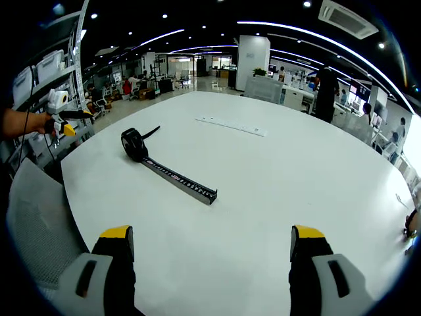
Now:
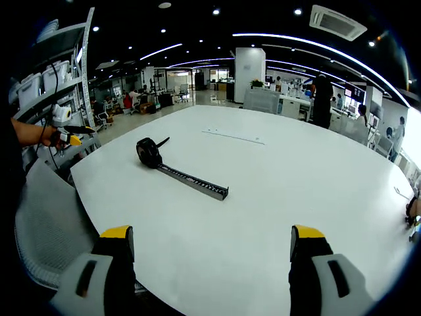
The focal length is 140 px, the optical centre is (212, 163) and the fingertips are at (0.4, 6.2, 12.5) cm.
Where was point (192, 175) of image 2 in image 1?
[177, 172]
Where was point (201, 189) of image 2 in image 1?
[186, 190]
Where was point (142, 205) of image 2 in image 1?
[122, 206]
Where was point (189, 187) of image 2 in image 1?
[174, 186]
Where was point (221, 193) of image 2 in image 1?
[208, 196]
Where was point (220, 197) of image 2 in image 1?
[206, 201]
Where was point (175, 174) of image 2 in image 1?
[160, 170]
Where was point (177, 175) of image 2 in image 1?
[161, 171]
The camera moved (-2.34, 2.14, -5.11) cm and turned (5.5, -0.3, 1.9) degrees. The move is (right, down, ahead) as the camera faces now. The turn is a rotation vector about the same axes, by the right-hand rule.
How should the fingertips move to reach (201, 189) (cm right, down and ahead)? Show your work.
Same point in image 1: (186, 190)
Lens distortion: small
Corrected for the turn = (186, 190) rotated by (-5.5, 0.3, -1.9) degrees = (187, 205)
Parallax in y = 205 - 189 = 16 px
Pixels from centre = 205 - 163 = 42 px
Depth = (focal length * move down - pixels from centre * move ahead) / parallax = (140 * 2.14 - 42 * (-5.11)) / 16 = (299.6 - (-214.62)) / 16 = 514.22 / 16 = 32.1 cm
Right of the camera ~ -2.6 cm
Down from the camera ~ 6.2 cm
Offset = (right, down, depth) - fingertips = (-2.6, 6.2, 32.1) - (0.4, 6.2, 12.5) = (-3.0, 0.0, 19.6) cm
If I closed now, would that point be between the fingertips? no
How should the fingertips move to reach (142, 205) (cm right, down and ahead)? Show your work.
Same point in image 1: (122, 206)
Lens distortion: too large to triangulate
Depth by eye ~ 28.6 cm
Right of the camera ~ -16.4 cm
Down from the camera ~ 9.9 cm
Offset = (right, down, depth) - fingertips = (-16.4, 9.9, 28.6) - (0.4, 6.2, 12.5) = (-16.8, 3.7, 16.1) cm
If I closed now, would that point be between the fingertips? no
